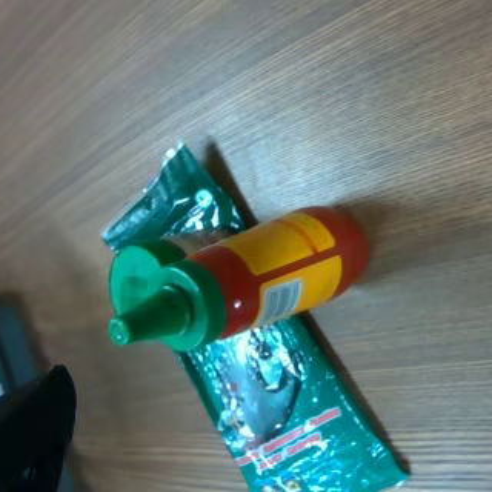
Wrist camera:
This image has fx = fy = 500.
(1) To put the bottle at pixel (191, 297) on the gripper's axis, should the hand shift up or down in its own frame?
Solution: You'd move down.
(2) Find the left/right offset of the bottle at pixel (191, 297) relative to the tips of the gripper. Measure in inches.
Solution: 2.1 in to the left or so.
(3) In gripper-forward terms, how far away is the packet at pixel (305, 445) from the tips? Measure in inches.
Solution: Looks like 7.6 in.
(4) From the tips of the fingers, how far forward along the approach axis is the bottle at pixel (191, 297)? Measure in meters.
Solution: 0.109 m or so.
